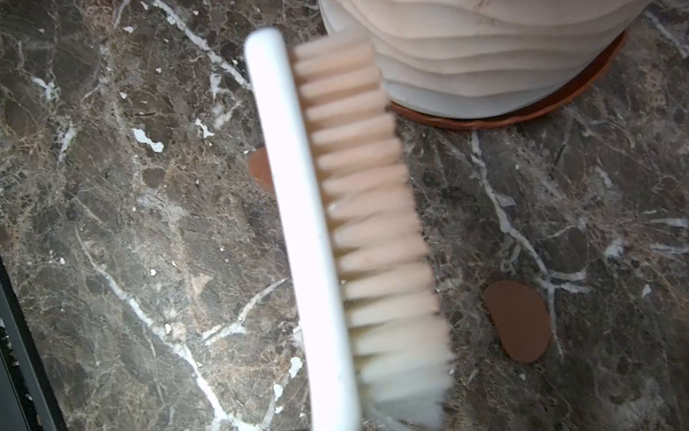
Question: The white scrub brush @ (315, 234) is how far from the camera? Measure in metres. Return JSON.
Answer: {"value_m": 0.07}

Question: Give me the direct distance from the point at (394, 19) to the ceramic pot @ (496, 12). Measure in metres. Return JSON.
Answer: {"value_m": 0.04}

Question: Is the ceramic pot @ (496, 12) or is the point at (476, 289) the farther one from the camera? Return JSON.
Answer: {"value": "point at (476, 289)"}

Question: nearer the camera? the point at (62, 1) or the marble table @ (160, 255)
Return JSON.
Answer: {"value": "marble table @ (160, 255)"}

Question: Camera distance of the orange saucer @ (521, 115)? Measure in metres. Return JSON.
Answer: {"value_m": 0.24}

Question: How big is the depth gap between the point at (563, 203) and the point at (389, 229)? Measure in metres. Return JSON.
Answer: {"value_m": 0.17}

